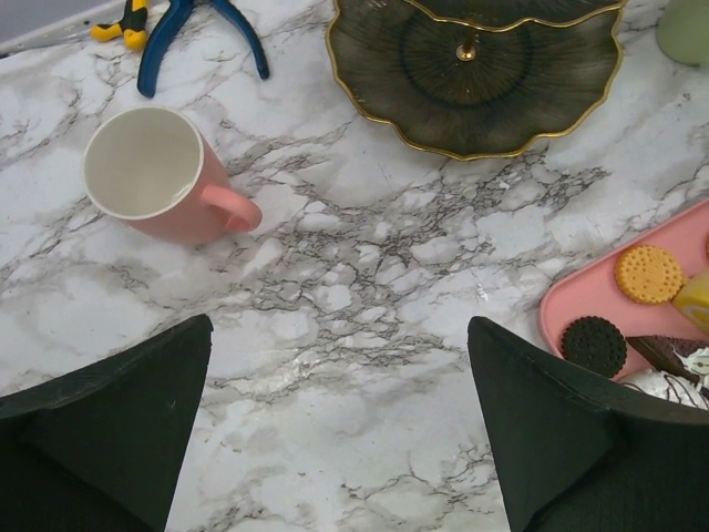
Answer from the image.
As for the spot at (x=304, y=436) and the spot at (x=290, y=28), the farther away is the spot at (x=290, y=28).
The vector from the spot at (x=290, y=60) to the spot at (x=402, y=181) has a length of 16 cm.
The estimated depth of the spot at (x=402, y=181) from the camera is 38 cm.
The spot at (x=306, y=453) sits 34 cm from the camera.
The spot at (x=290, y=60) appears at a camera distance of 41 cm.
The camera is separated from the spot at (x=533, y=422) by 10 cm.
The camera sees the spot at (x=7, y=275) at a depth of 38 cm.
